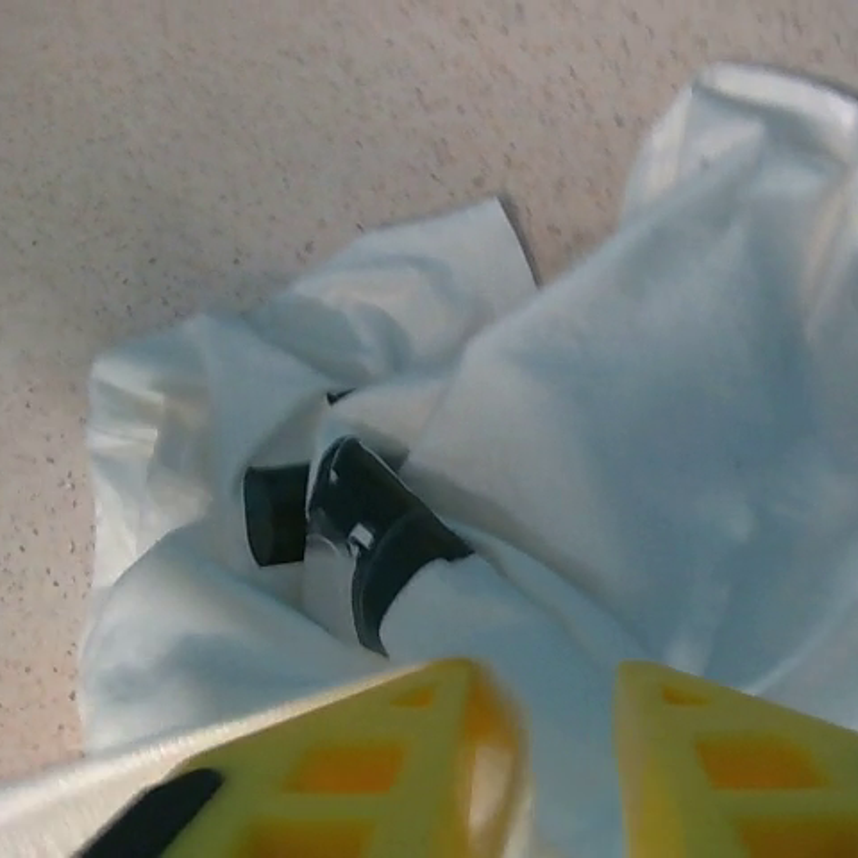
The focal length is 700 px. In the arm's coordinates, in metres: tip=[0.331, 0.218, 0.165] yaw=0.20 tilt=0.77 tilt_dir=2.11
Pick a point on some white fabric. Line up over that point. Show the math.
White fabric: pixel (740, 456)
Going straight down, the gripper lands at: (682, 652)
Offset right in the image ≈ 0.024 m
Offset up in the image ≈ 0.056 m
Image right, in the arm's axes = (cos(yaw), sin(yaw)) = (cos(0.20), sin(0.20)) = (0.980, 0.199)
Image up, in the arm's axes = (-sin(yaw), cos(yaw)) = (-0.199, 0.980)
Move = offset right × image right + offset up × image up = 0.024 × (0.980, 0.199) + 0.056 × (-0.199, 0.980) = (0.012, 0.060) m
New position = tip + move = (0.331, 0.218) + (0.012, 0.060) = (0.343, 0.278) m
Distance to move = √(0.012² + 0.060²) = 0.061 m
Already lined up (within 0.02 m)? 0.061 ≥ 0.02, so no
